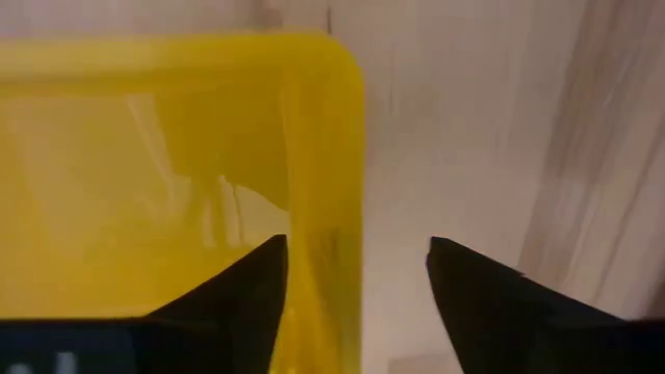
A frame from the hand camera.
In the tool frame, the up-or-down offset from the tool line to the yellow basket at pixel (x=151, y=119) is 1.4 inches up.
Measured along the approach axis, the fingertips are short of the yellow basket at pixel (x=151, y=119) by 1.1 inches.
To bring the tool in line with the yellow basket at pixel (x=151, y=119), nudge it left.
